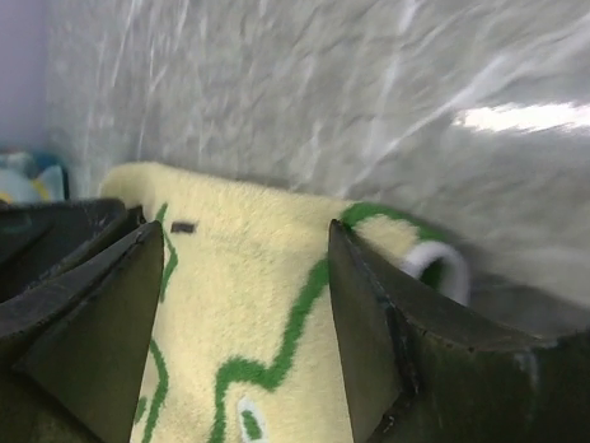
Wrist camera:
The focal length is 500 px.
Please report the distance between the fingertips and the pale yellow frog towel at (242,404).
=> roughly 7.5 cm
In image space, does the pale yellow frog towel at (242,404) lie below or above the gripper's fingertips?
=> below
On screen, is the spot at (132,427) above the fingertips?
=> no
